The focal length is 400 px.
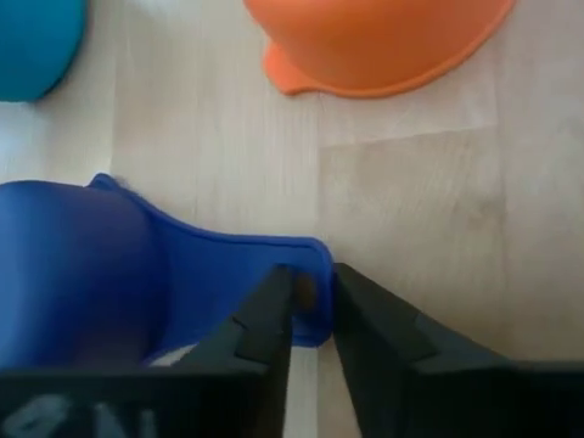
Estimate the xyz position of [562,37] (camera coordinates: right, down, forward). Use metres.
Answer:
(0.064, -0.043, 0.095)

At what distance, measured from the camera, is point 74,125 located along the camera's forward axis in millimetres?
175

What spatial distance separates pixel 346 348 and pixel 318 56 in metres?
0.069

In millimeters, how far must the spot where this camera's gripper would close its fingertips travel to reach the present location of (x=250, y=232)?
31

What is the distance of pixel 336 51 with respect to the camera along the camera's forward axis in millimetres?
90

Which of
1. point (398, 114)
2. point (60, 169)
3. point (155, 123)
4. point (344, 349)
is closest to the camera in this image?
point (344, 349)

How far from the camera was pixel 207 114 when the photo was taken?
0.141 metres

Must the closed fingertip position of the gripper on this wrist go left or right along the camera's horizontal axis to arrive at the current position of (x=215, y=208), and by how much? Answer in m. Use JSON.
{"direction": "left", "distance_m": 0.032}

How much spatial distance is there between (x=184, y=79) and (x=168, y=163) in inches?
1.29

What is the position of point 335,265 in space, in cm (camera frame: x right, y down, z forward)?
(1.1, 1.2, 10.3)

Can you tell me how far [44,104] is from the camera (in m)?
0.187

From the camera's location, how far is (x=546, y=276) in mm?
93

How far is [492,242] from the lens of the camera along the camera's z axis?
9.8cm

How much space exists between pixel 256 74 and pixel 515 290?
100mm

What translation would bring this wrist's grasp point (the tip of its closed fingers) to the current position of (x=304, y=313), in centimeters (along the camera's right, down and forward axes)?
(-0.2, 0.8, 0.1)

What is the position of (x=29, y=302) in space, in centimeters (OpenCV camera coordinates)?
(-7.0, 2.2, 10.1)

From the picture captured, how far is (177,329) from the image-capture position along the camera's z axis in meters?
0.131

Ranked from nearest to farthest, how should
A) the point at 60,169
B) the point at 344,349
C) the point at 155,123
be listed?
the point at 344,349 < the point at 155,123 < the point at 60,169

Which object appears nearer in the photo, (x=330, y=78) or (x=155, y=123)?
(x=330, y=78)

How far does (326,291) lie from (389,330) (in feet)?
0.136

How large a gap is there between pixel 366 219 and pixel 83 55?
15.4 cm

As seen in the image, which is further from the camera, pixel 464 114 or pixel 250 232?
pixel 250 232

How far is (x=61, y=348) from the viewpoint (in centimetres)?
10.5

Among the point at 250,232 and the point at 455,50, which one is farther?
the point at 250,232

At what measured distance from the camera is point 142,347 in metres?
0.127

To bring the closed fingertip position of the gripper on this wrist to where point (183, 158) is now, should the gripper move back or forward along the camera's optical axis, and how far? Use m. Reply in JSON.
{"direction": "forward", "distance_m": 0.035}

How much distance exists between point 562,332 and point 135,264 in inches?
4.55
